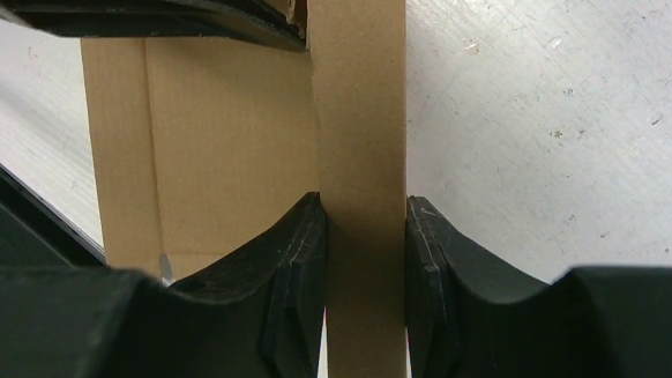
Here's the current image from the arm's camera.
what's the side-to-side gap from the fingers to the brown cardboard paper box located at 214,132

left: 6.5 centimeters

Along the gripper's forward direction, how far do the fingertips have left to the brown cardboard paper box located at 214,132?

4.6 centimeters

